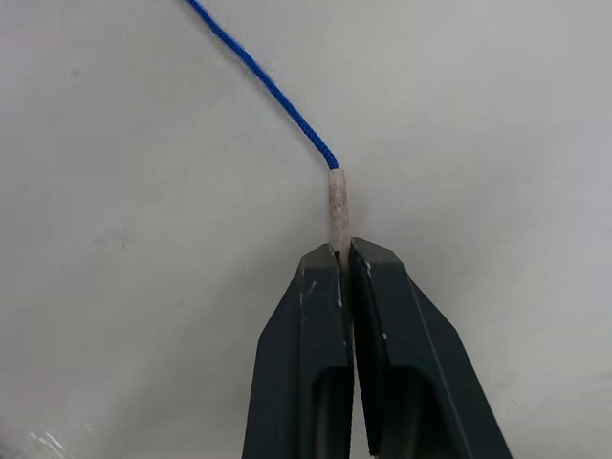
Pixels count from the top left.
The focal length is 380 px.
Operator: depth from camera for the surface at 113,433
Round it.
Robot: 10 cm.
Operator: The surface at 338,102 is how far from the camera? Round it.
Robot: The camera is 11 cm from the surface at 338,102.
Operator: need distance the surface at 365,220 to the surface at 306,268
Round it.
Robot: Approximately 3 cm.
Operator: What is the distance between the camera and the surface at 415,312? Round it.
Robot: The depth is 7 cm.
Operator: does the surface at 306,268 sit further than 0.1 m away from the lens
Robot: Nope
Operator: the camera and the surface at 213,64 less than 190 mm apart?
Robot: Yep
